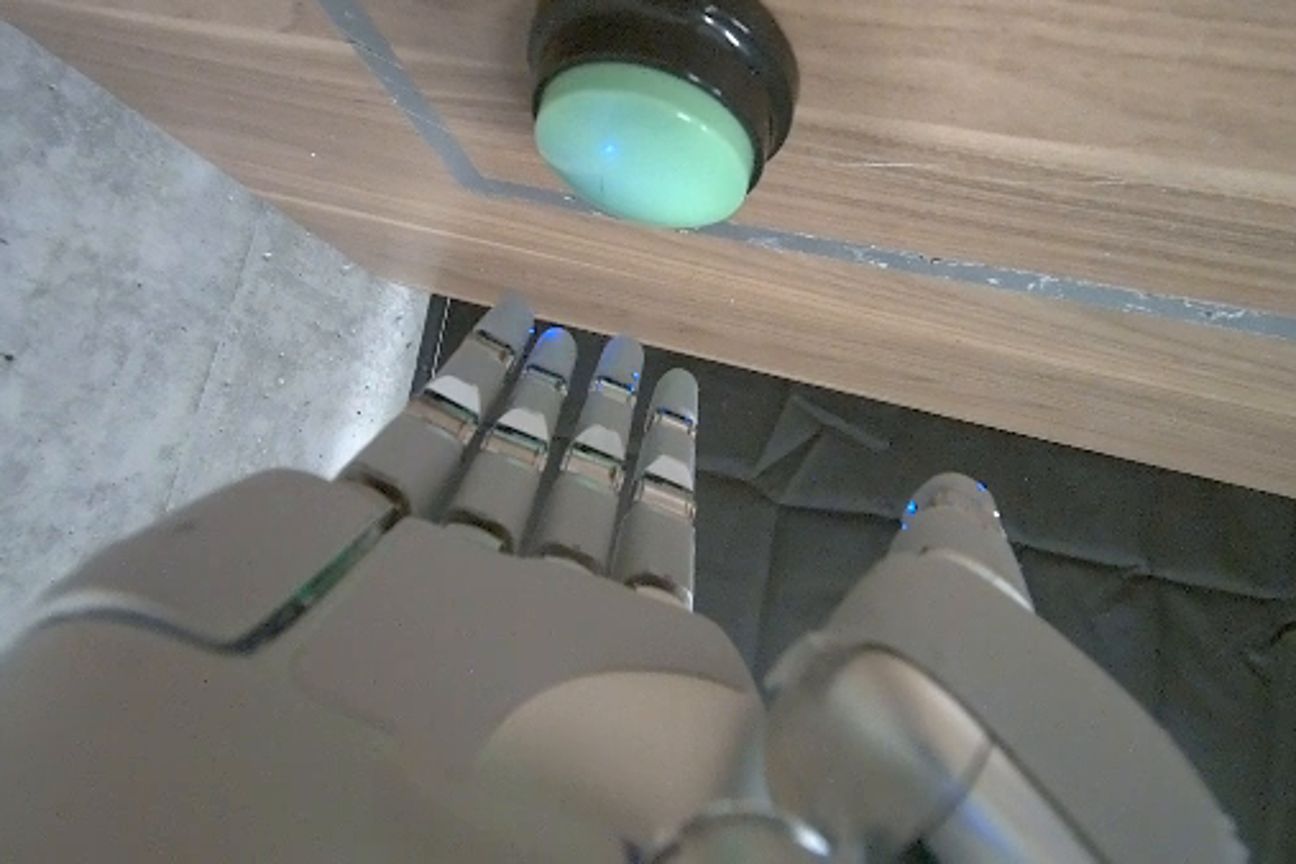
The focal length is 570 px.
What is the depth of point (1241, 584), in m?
0.429
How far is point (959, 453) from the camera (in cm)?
48.2
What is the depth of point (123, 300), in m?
0.364
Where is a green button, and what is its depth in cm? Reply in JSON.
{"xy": [640, 139], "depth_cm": 16.0}
